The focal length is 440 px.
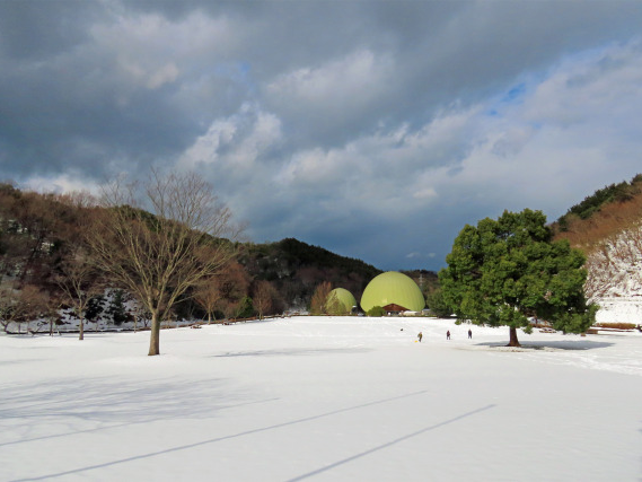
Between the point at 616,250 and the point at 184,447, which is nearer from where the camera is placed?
the point at 184,447

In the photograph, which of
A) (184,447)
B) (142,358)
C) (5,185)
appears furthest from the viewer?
(5,185)

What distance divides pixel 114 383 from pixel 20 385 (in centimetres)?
269

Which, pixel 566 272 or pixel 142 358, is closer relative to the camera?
pixel 142 358

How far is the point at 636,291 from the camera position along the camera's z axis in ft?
199

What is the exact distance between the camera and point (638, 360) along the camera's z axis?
72.8 ft

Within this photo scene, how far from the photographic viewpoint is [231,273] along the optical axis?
222ft

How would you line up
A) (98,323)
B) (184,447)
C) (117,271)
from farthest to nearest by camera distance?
(98,323) > (117,271) > (184,447)

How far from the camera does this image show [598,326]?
52.6 m

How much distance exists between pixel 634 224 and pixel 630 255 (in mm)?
6541

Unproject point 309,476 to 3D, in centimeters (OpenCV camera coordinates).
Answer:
(-15, 316, 594)

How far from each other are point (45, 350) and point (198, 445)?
81.8ft

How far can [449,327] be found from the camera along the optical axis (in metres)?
51.3

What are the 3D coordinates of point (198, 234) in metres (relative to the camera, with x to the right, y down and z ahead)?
(-7.00, -0.38, 25.40)

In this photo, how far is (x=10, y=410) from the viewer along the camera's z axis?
10150 millimetres

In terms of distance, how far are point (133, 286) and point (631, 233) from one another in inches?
2884

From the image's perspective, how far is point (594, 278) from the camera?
60.5 meters

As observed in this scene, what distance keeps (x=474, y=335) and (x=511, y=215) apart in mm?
18047

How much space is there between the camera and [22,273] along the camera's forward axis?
5481 cm

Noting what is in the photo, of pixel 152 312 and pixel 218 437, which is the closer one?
pixel 218 437

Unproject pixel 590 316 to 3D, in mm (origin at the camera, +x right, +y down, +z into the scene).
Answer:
(17441, 4890, 28382)

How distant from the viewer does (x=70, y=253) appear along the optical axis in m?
59.2

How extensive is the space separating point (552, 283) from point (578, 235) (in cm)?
5737
